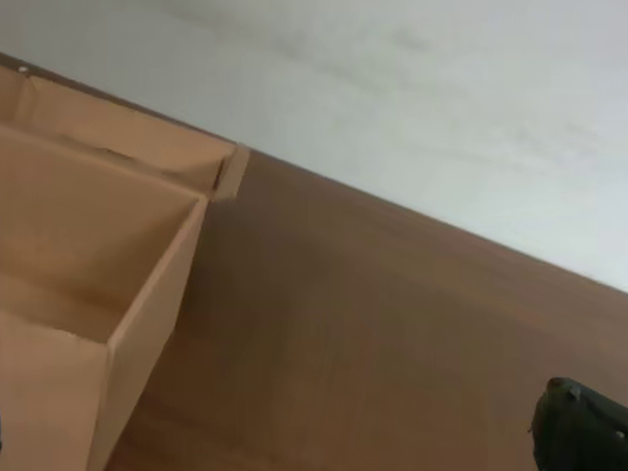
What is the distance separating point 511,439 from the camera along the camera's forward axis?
1.236ft

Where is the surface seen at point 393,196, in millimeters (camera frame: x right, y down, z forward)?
(90, -45, 638)

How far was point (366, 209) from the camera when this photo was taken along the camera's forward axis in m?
0.601

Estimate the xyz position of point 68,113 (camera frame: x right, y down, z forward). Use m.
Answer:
(-0.198, -0.099, 0.428)

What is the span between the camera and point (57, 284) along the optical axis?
346 mm

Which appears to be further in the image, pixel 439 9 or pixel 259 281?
pixel 439 9

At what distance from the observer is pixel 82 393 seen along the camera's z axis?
19.8cm

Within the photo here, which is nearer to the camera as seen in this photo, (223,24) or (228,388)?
(228,388)

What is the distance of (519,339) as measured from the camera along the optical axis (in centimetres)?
48.2

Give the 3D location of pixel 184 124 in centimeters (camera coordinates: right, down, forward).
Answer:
(-15.5, -13.2, 64.5)

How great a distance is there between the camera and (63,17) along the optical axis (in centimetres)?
62.2

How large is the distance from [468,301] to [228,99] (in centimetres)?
34.1

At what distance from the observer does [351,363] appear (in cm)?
38.6

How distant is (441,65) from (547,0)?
0.109 m

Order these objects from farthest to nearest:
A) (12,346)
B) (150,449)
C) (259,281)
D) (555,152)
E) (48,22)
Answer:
(48,22) → (555,152) → (259,281) → (150,449) → (12,346)

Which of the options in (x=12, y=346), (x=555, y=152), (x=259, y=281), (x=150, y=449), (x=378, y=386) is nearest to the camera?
(x=12, y=346)

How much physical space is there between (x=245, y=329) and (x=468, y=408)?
0.527 feet

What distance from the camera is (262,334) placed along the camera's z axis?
0.381 metres

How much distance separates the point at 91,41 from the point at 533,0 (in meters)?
0.482

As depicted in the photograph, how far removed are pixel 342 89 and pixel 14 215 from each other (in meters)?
0.376

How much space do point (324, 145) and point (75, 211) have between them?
35.6cm

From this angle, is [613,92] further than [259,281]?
Yes

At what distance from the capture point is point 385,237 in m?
0.561
